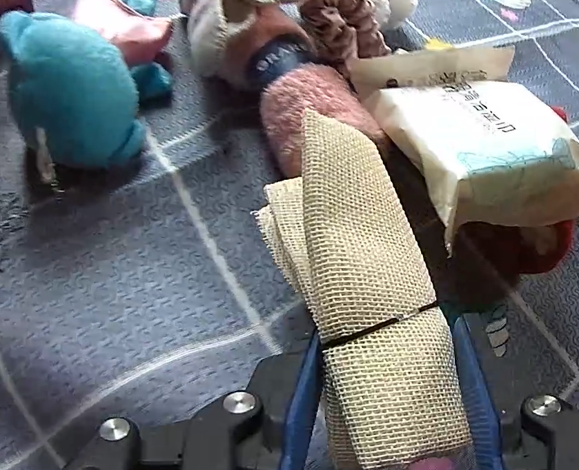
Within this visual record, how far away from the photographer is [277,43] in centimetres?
19.4

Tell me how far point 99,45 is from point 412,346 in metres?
0.169

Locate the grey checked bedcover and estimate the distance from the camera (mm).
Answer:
[83,317], 153 mm

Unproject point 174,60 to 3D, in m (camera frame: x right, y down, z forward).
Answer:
(-0.074, -0.103, 0.236)

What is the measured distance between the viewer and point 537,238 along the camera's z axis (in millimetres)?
162

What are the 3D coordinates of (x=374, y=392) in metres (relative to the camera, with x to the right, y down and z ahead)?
(0.020, 0.040, 0.099)

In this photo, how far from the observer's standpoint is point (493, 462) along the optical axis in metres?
0.062

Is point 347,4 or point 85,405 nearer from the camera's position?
point 85,405

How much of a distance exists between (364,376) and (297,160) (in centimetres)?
10.3

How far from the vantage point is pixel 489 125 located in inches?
6.22

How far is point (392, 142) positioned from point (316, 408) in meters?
0.127

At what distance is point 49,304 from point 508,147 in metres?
0.194

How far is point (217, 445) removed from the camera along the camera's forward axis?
0.069 m

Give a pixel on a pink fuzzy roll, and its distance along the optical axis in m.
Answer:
(315, 92), 0.178 m

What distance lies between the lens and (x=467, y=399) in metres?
0.087

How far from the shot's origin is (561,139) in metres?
0.141

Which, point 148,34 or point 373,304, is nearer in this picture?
point 373,304

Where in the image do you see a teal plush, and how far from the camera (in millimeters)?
[70, 96], 151 millimeters

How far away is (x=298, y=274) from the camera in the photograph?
0.119m

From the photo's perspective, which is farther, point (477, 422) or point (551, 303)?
point (551, 303)

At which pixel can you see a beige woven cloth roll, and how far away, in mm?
(366, 255), 114 mm

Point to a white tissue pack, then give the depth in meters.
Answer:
(491, 151), 0.143 meters
